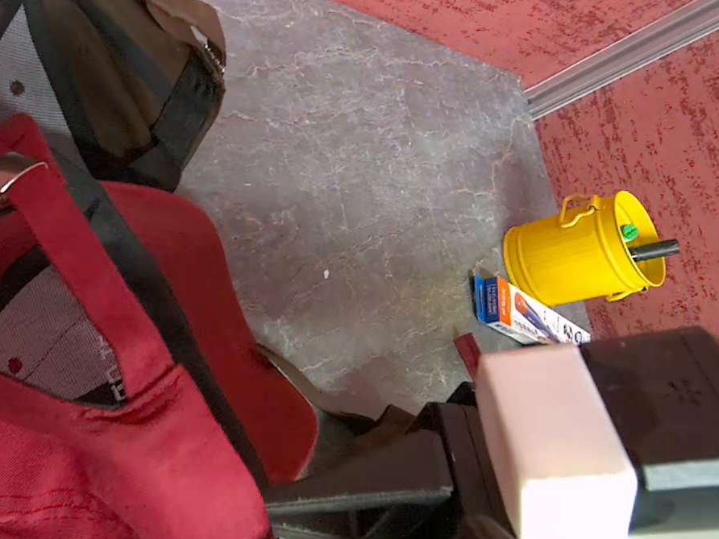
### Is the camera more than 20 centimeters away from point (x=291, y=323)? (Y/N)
Y

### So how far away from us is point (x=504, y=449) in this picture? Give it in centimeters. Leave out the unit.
17.1

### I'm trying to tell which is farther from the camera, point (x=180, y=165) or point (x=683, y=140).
point (x=683, y=140)

